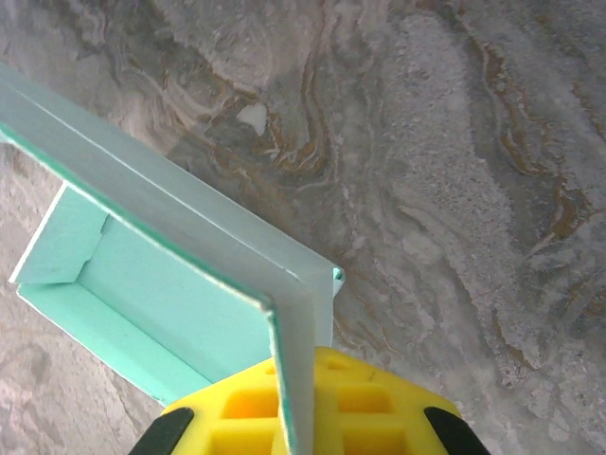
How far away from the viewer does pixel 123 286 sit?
0.228m

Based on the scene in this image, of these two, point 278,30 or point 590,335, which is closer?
point 590,335

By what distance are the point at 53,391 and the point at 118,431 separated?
0.051 m

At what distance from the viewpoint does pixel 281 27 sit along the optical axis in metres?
0.244

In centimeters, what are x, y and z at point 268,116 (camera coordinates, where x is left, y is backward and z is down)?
(2.3, -23.9, -7.2)

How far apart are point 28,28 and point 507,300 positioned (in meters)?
0.369

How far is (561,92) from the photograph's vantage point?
22.3 cm

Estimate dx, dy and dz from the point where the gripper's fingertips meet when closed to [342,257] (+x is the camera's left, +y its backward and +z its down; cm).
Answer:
(-2.2, -13.3, -1.7)

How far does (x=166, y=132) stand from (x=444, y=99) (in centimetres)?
18.1

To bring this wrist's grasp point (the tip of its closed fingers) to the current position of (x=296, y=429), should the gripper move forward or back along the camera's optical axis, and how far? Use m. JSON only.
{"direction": "back", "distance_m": 0.037}

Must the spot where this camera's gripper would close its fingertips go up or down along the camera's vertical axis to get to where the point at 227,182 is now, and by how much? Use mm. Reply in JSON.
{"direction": "up", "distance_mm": 65}

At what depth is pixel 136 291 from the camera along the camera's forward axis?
0.226 metres

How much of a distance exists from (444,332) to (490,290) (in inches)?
1.43

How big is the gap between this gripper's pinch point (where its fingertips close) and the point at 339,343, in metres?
0.134

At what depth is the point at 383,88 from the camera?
23.4 cm

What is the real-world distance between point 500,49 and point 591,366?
19.5 cm

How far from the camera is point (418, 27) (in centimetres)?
23.5

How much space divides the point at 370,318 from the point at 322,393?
15.9 cm

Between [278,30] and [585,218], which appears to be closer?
[585,218]

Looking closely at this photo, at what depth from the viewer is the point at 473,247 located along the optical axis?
21.9 centimetres

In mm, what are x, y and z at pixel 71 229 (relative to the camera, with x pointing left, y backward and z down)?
(134, -210, 1)

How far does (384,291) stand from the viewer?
0.222 m

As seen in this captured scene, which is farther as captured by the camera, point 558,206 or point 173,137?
point 173,137

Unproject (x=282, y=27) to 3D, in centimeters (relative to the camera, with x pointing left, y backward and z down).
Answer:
(1.4, -24.4, -13.3)

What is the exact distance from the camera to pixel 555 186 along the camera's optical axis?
0.715 ft
